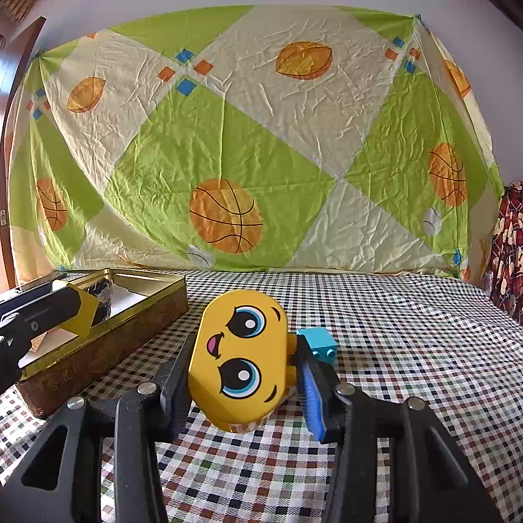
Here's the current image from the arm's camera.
Question: Of the yellow face block seen at [237, 364] and the blue toy cube seen at [322, 345], how many sit further left in the photo than the blue toy cube seen at [322, 345]: none or one?
a: one b: none
Answer: a

Question: In a horizontally mirrored copy of this shot, the yellow face block seen at [237, 364] sits on which side of the blue toy cube seen at [322, 345], left or right?
a: right b: left
Answer: a

